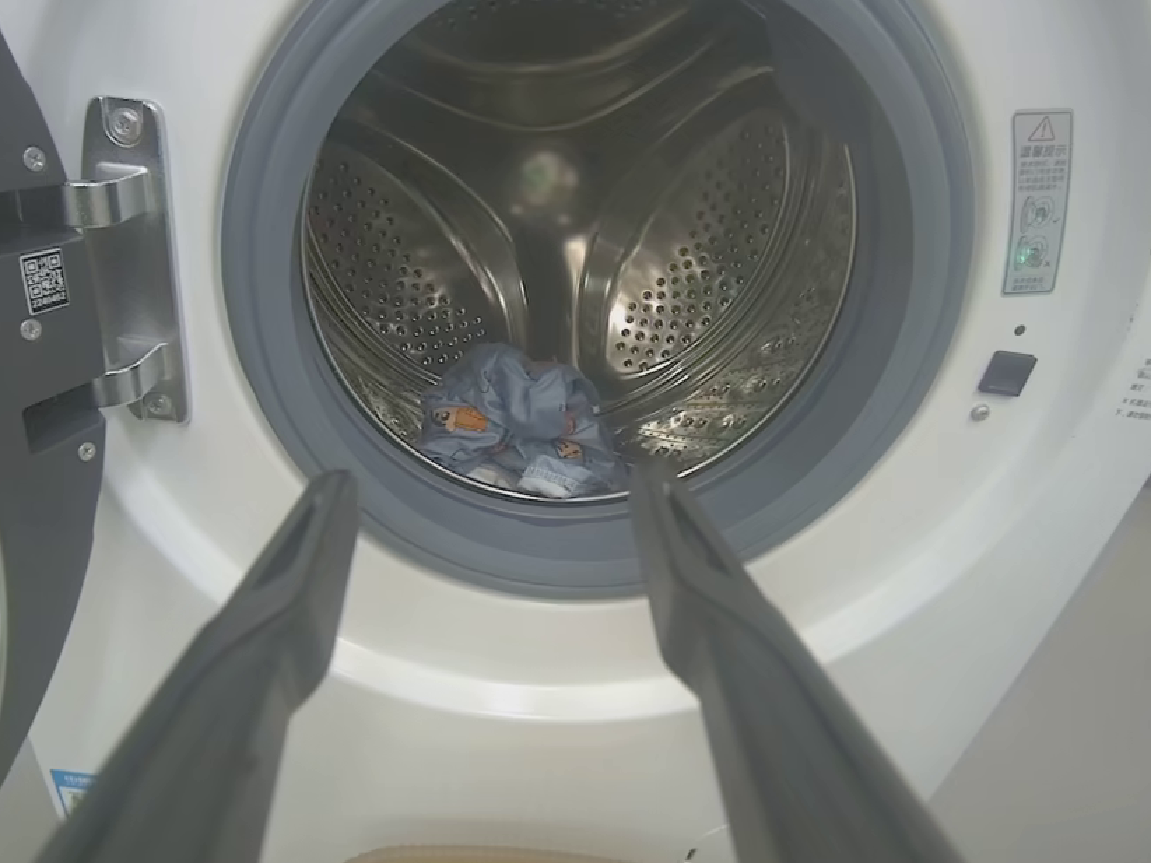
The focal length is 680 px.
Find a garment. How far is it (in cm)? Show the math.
Pixel: (509, 424)
Endpoints: (429, 392), (615, 453)
Span in pixels = sqrt((615 - 429)^2 + (453 - 392)^2) = 196 px
Actual span ≈ 15.1 cm
Distance from the camera = focal length * actual span / span in pixels = 680 * 15.1 / 196 = 52.4 cm
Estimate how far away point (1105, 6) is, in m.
0.25
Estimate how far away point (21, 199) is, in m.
0.22
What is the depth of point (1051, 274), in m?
0.30
